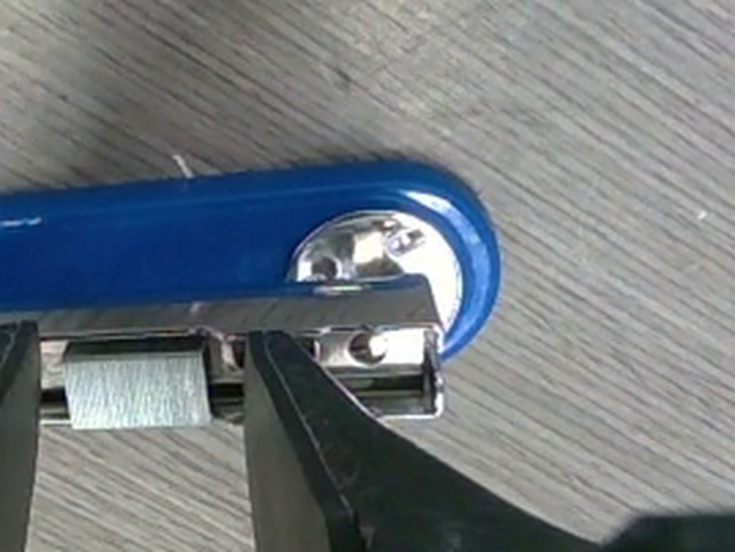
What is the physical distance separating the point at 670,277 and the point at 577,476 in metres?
0.045

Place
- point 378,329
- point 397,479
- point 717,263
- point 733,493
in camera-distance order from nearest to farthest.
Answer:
point 397,479, point 378,329, point 717,263, point 733,493

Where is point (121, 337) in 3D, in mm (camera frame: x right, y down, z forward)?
(-36, 9, 155)

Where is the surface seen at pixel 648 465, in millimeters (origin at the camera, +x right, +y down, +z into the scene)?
(51, 35, 215)

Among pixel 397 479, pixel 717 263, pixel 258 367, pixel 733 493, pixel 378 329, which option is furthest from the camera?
pixel 733 493

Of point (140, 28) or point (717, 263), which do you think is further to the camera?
point (717, 263)

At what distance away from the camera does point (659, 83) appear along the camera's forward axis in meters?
0.175

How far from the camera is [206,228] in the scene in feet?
0.548

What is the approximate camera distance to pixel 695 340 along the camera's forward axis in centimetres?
20.1

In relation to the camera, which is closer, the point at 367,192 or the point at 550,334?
the point at 367,192

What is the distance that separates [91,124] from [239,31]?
28 mm

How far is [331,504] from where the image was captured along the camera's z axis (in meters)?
0.086

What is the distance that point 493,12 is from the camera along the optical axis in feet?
0.544

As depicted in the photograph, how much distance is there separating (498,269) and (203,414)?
0.179ft

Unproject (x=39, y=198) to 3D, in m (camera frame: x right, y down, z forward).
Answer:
(-0.053, -0.013, 0.169)

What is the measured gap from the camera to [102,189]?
171 mm

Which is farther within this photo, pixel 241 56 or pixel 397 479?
pixel 241 56

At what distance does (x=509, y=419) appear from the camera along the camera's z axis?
0.206 metres

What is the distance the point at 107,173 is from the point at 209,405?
0.141 ft

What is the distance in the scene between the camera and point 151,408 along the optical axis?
0.514 ft

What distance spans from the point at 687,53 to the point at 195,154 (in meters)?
0.077

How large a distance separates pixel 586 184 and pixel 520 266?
0.018 metres

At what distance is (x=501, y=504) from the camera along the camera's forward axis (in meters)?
0.089
